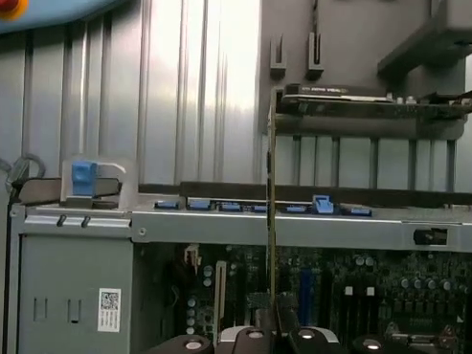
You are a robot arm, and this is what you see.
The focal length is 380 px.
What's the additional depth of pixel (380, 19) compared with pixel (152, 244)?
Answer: 10.7 cm
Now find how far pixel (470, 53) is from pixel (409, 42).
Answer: 9.5 cm
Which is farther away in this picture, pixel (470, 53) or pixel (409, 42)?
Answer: pixel (470, 53)
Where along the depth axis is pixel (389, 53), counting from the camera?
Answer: 36.9 cm
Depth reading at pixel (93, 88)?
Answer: 38.9 cm
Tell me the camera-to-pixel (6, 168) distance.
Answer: 39.0 cm
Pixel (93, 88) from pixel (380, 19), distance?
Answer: 29.8 cm
